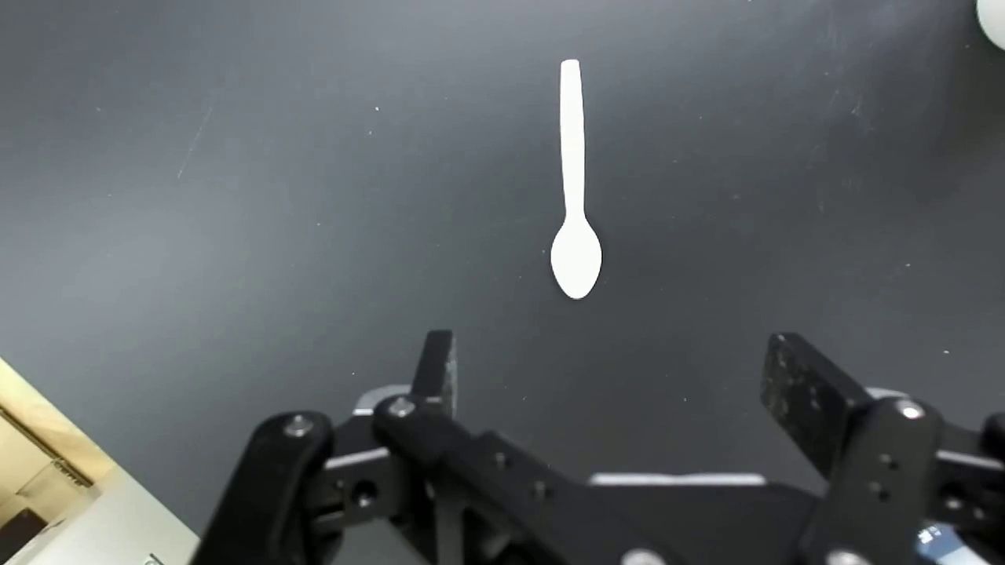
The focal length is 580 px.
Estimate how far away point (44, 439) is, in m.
1.436
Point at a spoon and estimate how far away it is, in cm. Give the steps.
Location: (577, 244)
Edge pixels: (575, 60), (575, 299)
Size in pixels = 299 - 60 = 239 px
Actual size ≈ 14.9 cm
Depth = focal length × actual size / size in pixels = 580 × 14.9 / 239 = 36.2 cm
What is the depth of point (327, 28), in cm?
33.9
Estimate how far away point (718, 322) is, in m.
0.385
